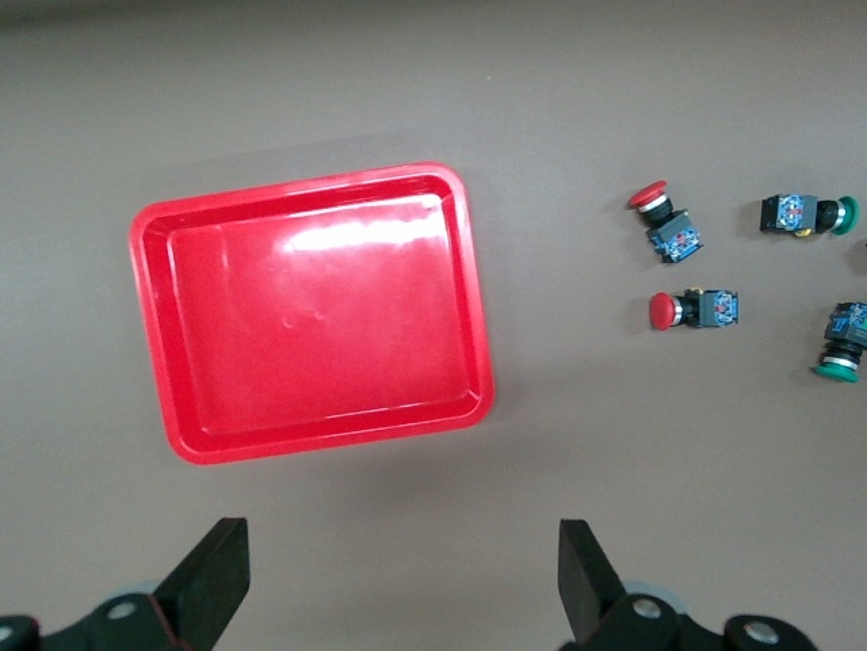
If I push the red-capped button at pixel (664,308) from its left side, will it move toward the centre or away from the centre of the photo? away from the centre
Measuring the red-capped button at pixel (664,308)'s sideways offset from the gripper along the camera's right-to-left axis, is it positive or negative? negative
